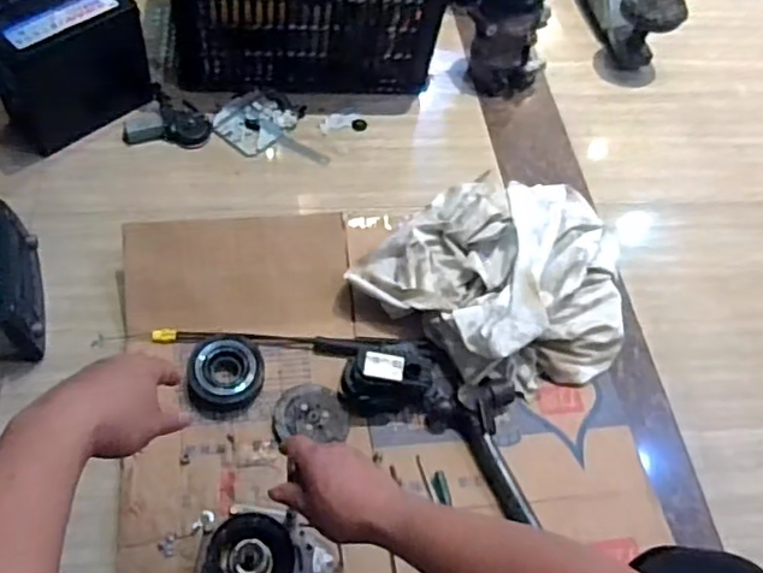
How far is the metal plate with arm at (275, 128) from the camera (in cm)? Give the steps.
Opposite edges: (212, 118), (326, 163)
True size ≈ 22.1 cm
Size in pixels = √((326 - 212)² + (163 - 118)²) = 123 px
Focal length ≈ 690 px
Distance = focal length · true size / size in pixels = 690 · 22.1 / 123 = 124.0 cm
